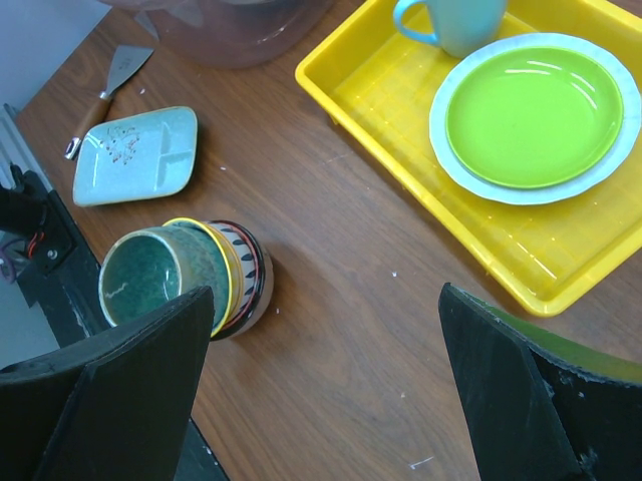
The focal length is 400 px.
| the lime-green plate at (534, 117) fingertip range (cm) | 33.5 |
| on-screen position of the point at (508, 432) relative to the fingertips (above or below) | below |
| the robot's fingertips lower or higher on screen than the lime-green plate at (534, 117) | lower |
